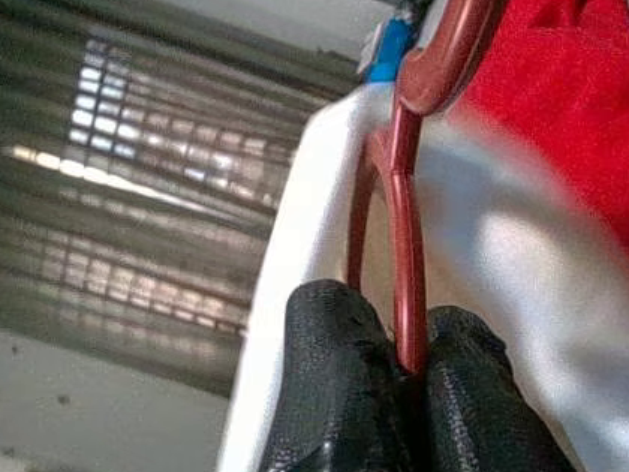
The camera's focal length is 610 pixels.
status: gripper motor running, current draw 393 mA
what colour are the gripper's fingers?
black

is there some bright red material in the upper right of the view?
yes, there's bright red material up there.

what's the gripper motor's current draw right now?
393 mA

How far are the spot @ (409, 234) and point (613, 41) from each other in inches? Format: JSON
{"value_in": 9.8}

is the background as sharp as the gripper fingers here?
no, the background looks blurrier than the fingers.

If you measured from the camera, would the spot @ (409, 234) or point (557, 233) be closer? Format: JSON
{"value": "spot @ (409, 234)"}

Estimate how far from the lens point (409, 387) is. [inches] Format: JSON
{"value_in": 2.9}

